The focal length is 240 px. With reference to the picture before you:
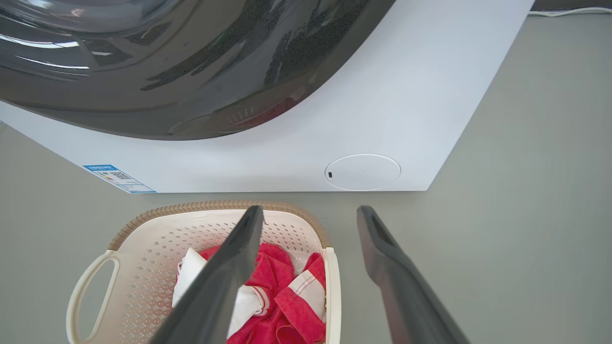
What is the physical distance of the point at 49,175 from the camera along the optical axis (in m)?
0.64

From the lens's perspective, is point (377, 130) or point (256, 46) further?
point (377, 130)

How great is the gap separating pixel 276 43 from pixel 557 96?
61.8cm

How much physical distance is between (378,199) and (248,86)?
0.32 m

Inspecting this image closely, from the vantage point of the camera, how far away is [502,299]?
12.41 inches

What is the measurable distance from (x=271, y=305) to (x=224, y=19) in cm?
29.9

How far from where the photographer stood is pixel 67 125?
0.28 metres

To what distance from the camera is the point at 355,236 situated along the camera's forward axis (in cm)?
38.7

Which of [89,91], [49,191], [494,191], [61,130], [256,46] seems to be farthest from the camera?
[49,191]

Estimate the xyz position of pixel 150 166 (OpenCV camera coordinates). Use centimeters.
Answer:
(-24.6, -0.9, 36.5)

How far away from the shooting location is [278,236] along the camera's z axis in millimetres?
357

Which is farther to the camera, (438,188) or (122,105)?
(438,188)

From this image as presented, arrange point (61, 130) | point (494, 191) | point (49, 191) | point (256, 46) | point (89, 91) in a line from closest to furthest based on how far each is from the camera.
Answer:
point (256, 46) → point (89, 91) → point (61, 130) → point (494, 191) → point (49, 191)

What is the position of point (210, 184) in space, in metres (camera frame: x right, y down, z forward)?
(-0.167, 0.021, 0.408)

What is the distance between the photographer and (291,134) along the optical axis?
0.26 meters

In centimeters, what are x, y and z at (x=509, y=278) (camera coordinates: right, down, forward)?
(29.2, 15.1, 32.5)

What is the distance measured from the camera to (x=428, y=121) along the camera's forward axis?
0.23 metres

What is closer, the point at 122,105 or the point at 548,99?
the point at 122,105

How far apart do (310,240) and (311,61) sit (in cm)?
24.6

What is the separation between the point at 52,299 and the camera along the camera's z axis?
17.74 inches

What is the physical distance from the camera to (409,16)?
0.466 ft

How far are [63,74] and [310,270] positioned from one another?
32.6cm

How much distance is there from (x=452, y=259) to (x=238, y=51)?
0.39m
